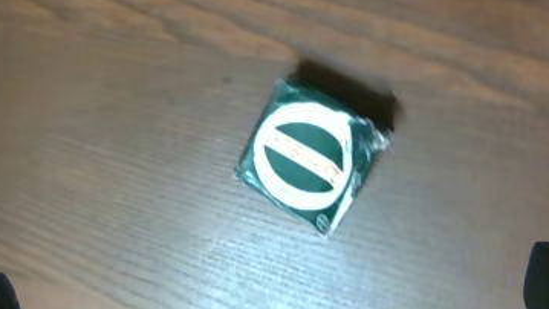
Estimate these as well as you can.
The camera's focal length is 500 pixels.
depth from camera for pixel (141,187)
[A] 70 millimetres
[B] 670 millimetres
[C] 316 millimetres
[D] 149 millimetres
C
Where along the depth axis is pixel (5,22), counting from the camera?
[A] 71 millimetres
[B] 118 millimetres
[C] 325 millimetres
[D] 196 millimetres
C
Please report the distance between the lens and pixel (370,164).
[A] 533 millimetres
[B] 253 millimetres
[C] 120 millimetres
B
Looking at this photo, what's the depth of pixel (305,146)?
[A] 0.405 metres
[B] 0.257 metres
B
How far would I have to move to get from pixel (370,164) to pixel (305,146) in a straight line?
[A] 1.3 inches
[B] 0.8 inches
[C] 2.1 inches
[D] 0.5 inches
A
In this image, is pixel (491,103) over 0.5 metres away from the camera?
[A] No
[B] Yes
A
